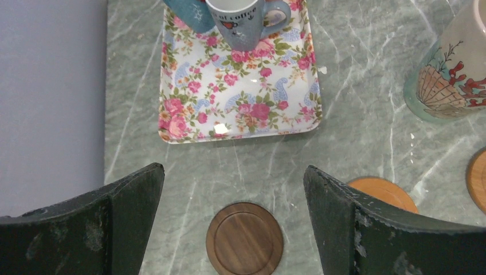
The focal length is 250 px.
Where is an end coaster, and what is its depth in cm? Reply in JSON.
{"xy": [243, 237], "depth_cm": 28.7}
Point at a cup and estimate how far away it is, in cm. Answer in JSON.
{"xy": [238, 15], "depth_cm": 27.3}
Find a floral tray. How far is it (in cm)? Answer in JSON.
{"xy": [238, 94], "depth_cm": 33.9}
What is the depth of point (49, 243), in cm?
6.3
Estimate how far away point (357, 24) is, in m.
0.342
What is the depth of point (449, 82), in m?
0.222
